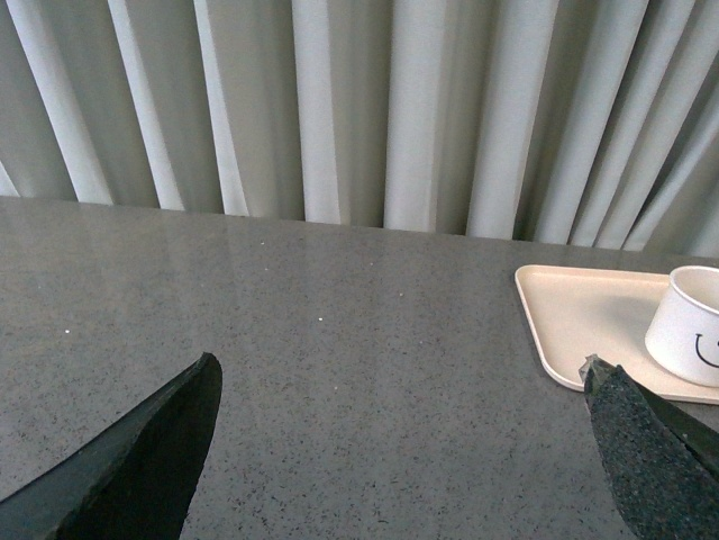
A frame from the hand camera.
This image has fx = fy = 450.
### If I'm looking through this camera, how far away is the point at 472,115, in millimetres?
Somewhere near 624mm.

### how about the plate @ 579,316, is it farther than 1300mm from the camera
no

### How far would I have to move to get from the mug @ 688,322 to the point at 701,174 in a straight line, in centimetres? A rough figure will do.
Roughly 32cm in a straight line.

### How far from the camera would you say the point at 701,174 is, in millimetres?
604mm.

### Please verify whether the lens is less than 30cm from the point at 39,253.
no

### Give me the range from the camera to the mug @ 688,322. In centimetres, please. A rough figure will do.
Estimated at 40cm.

